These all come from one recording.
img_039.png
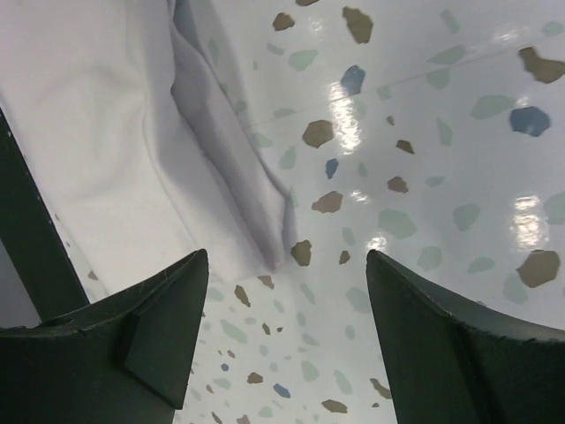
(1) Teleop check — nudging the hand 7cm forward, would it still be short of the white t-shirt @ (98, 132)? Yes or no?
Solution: Yes
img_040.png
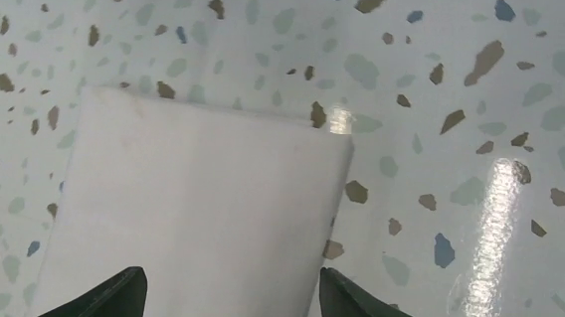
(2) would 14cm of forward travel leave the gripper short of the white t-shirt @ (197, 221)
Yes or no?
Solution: No
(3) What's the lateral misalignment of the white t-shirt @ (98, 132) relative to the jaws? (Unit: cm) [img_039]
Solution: 11.9cm left to line up with the white t-shirt @ (98, 132).
